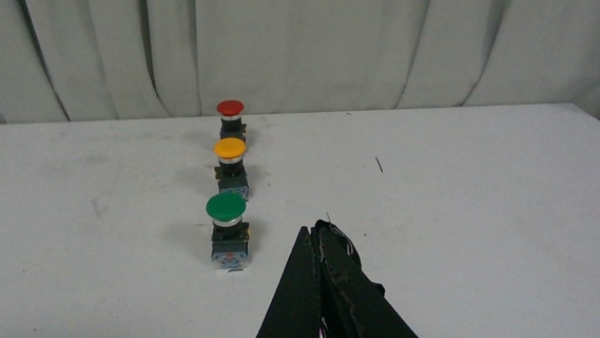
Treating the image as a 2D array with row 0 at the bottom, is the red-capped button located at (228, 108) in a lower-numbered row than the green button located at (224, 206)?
no
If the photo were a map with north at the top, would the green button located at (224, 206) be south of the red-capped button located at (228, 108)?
yes
